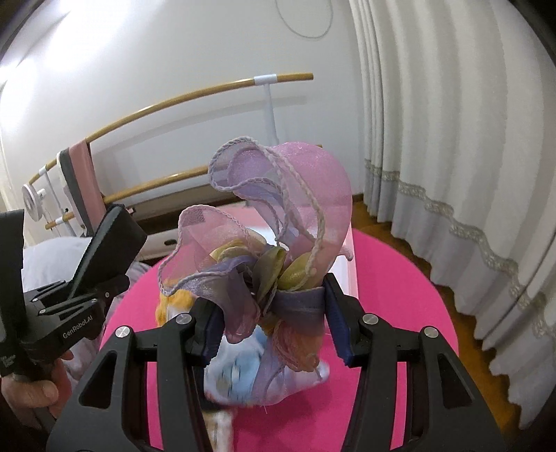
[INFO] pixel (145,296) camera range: 34.7 cm
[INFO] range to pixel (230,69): 117.1 cm
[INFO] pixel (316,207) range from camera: 9.8 cm
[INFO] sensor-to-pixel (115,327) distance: 28.1 cm
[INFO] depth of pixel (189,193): 153.9 cm
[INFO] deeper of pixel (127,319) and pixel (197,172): Pixel (197,172)
